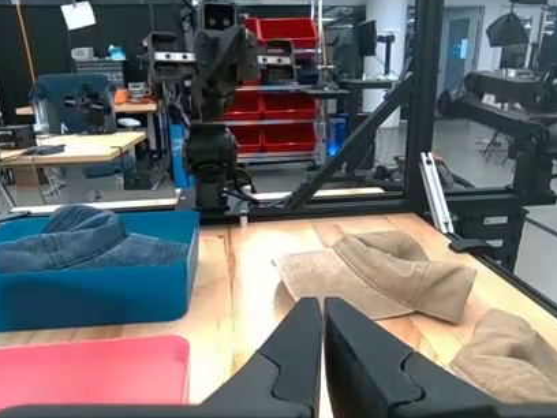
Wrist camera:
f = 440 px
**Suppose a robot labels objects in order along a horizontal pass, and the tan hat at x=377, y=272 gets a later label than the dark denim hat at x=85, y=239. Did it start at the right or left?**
left

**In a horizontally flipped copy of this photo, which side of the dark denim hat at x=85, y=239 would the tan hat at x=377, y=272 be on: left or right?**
left

